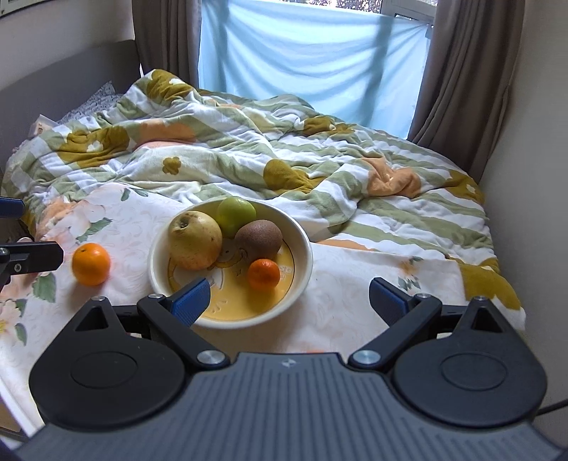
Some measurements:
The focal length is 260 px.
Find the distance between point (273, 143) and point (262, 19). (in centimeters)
approx. 85.7 cm
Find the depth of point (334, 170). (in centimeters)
approx. 84.0 cm
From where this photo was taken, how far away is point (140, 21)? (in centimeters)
approx. 110.1 cm
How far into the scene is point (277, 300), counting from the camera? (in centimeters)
approx. 29.2 cm
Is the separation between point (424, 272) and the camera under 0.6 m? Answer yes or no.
yes
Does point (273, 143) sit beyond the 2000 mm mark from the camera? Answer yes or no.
no
